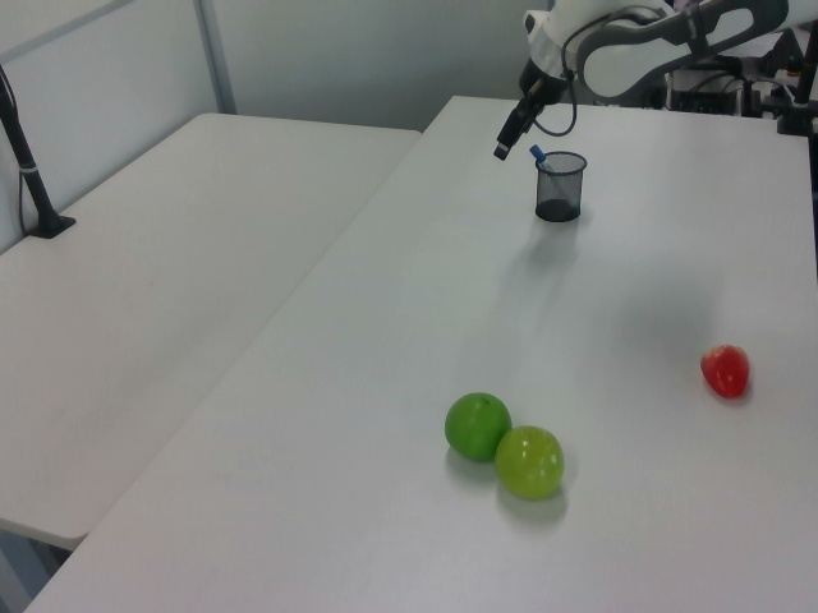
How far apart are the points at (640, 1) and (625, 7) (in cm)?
2.1
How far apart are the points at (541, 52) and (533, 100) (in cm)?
7.8
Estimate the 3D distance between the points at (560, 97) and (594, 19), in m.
0.148
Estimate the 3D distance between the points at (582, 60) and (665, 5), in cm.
14.5
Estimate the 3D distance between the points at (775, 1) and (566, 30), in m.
0.283
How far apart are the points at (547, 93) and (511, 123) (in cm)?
6.8
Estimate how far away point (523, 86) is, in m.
1.183
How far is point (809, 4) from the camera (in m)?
0.886
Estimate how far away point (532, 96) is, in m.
1.179
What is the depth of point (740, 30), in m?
0.909
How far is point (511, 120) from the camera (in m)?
1.186
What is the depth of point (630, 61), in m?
0.975
